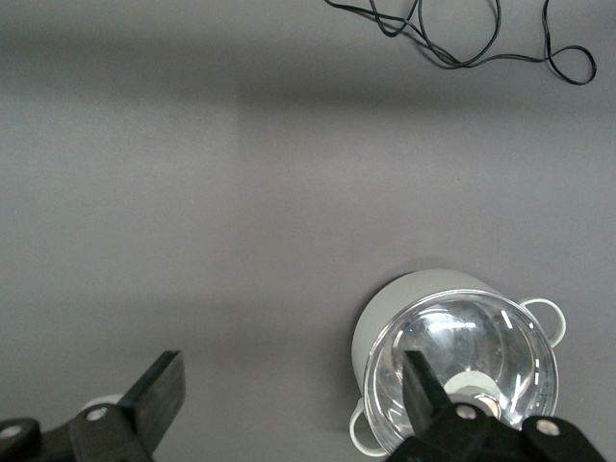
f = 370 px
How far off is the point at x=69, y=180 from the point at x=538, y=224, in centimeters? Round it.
About 72 cm.
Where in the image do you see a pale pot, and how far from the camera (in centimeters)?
x=404, y=299, 47 cm
